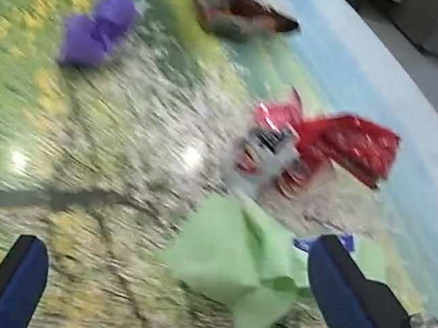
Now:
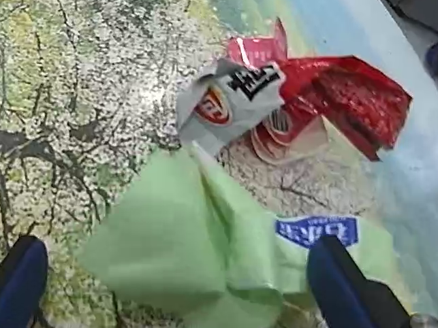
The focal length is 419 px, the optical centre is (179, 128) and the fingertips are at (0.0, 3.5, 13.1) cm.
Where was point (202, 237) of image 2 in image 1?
[241, 250]
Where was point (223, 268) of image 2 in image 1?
[257, 271]
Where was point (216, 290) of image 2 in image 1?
[252, 285]
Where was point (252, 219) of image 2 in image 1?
[277, 236]
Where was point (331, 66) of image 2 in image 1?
[333, 122]
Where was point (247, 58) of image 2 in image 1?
[271, 122]
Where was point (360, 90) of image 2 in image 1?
[358, 137]
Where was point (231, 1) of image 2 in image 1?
[257, 74]
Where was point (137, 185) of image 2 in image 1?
[195, 218]
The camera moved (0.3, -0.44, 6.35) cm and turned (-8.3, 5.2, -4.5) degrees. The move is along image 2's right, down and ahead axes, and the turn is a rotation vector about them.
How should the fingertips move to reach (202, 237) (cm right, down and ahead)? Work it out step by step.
Match in image 1: (241, 250)
Lens distortion: small
Corrected for the turn = (241, 250) rotated by (8.3, -5.2, 4.5) degrees = (194, 189)
Disparity in y = 189 - 237 = -48 px
Pixels from centre = 189 - 128 = 61 px
Depth = (focal length · move down - pixels from centre · move ahead) / disparity = (419 · (-0.44) - 61 · 6.35) / (-48) = (-184.36 - 387.35) / (-48) = -571.71 / (-48) = 11.9 cm
Right of the camera = (x - centre x) · depth / focal length = (202 - 179) · 11.9 / 419 = 0.7 cm
Down from the camera = (y - centre y) · depth / focal length = (237 - 128) · 11.9 / 419 = 3.1 cm
From the fingertips = (right, down, depth) - fingertips = (0.7, 3.1, 11.9) - (0.0, 3.5, 13.1) = (0.7, -0.4, -1.2) cm
Between the fingers? yes
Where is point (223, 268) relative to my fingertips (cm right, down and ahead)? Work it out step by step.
Match in image 1: (257, 271)
Lens distortion: too large to triangulate
Depth ≈ 11.4 cm
Right of the camera ≈ 1.3 cm
Down from the camera ≈ 4.0 cm
From the fingertips = (right, down, depth) - fingertips = (1.3, 4.0, 11.4) - (0.0, 3.5, 13.1) = (1.3, 0.5, -1.7) cm
Between the fingers? yes
